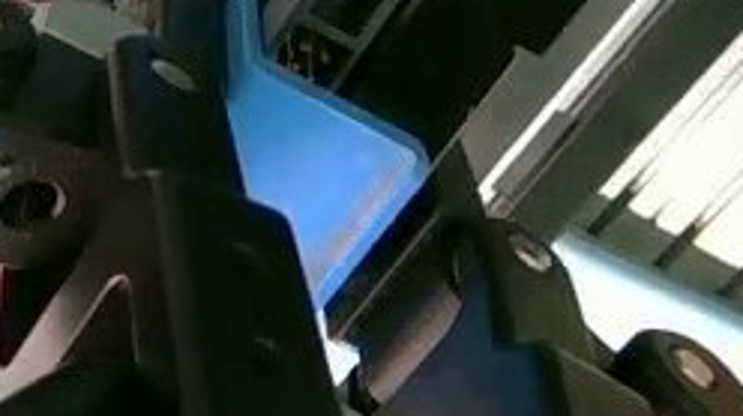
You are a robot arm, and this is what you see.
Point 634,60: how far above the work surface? It's 17.1 centimetres up.
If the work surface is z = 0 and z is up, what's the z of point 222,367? It's 39.3 centimetres up.
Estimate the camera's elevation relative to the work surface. It's 45.4 centimetres up.
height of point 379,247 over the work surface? Its height is 33.9 centimetres.
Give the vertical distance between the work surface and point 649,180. It's 0.0 centimetres up.
